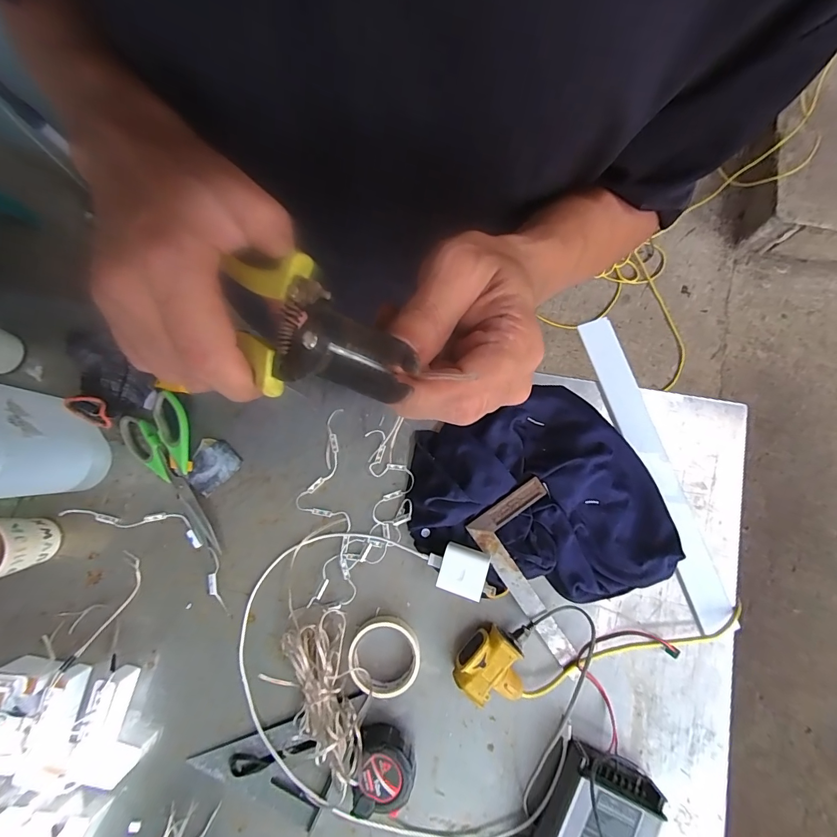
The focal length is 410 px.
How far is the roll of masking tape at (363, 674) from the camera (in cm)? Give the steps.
Edges: (383, 616), (383, 699)
Physical size across the line of sight ≈ 10.5 cm
Apparent size = 699 - 616 = 83 px
Distance = focal length * physical size / apparent size = 410 * 10.5 / 83 = 51.9 cm
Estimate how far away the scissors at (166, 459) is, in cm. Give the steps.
Edges: (118, 423), (220, 553)
Physical size across the line of sight ≈ 21.8 cm
Apparent size = sqrt((220 - 118)^2 + (553 - 423)^2) = 165 px
Distance = focal length * physical size / apparent size = 410 * 21.8 / 165 = 54.2 cm
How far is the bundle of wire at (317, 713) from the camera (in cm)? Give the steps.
Edges: (318, 607), (343, 796)
Physical size across the line of sight ≈ 23.2 cm
Apparent size = sqrt((343 - 318)^2 + (796 - 607)^2) = 191 px
Distance = focal length * physical size / apparent size = 410 * 23.2 / 191 = 49.8 cm
